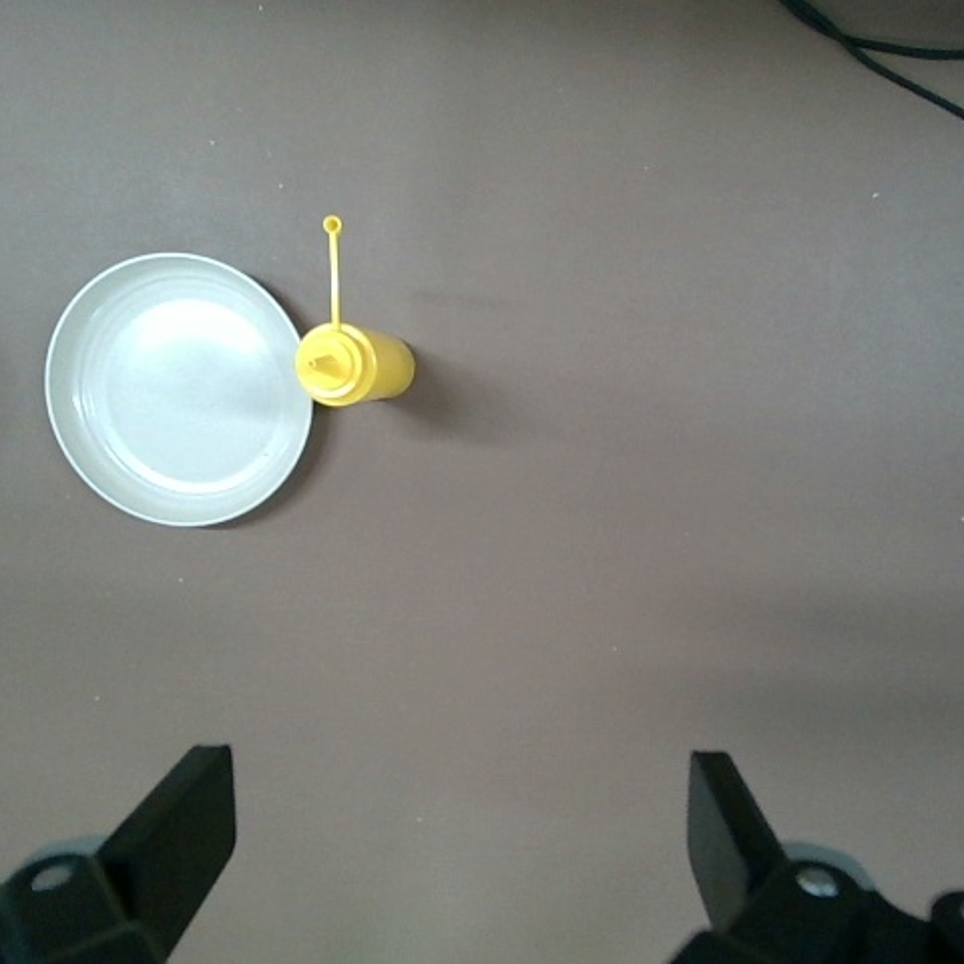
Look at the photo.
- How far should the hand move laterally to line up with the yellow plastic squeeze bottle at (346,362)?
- 83 mm to the left
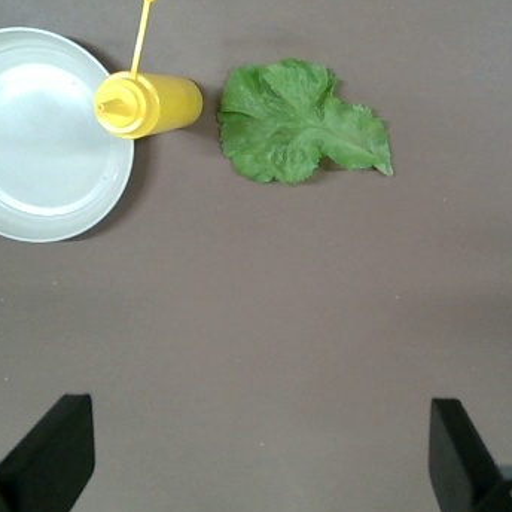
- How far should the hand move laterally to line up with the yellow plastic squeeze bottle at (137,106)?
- 99 mm to the left
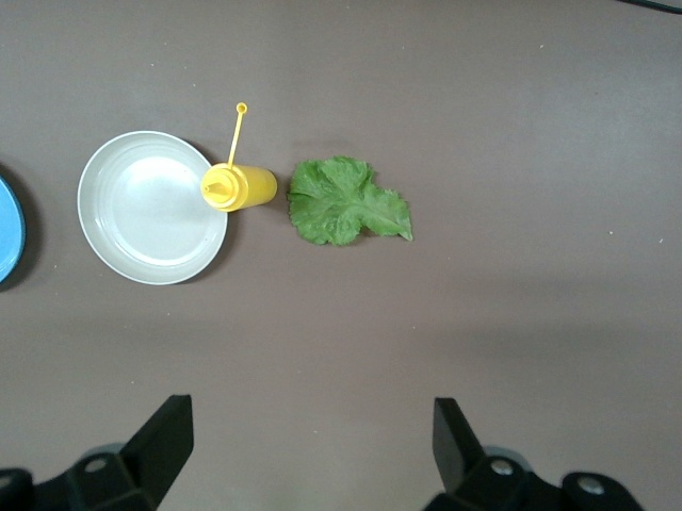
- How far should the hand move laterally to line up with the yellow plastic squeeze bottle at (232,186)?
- 91 mm to the left
